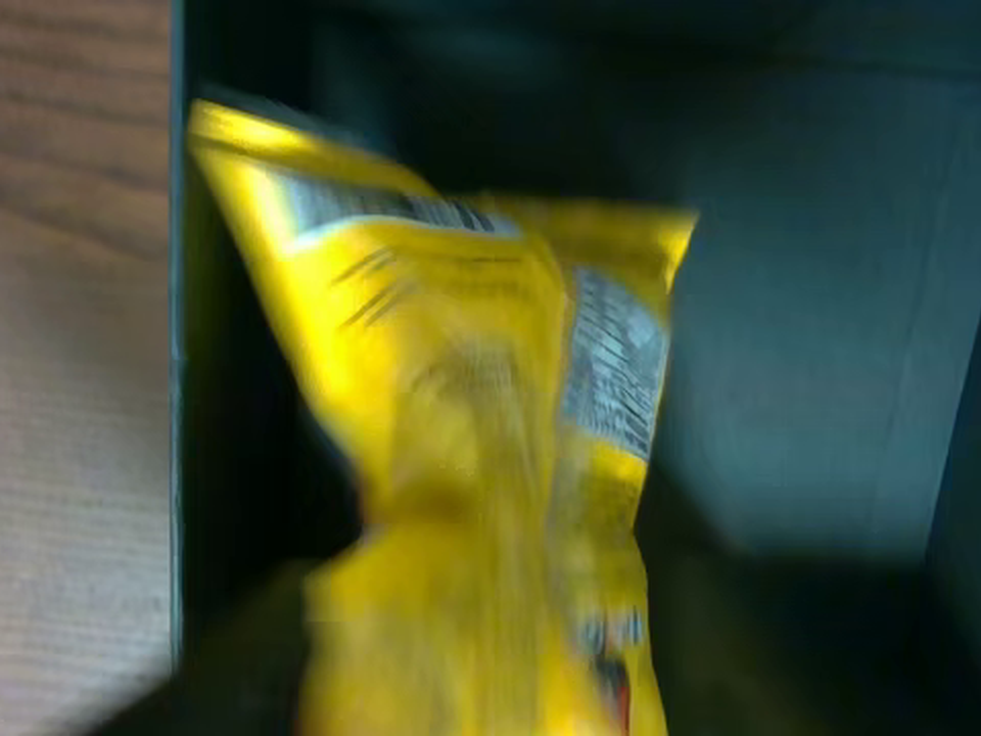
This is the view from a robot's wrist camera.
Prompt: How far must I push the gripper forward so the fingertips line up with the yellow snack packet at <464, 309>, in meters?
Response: 0.038 m

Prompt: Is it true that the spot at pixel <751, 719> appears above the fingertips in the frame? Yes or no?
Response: no

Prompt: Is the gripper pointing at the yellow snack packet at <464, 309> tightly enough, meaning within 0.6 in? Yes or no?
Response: no

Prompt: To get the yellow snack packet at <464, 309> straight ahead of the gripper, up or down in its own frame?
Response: up

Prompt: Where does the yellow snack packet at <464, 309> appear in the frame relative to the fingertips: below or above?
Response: above

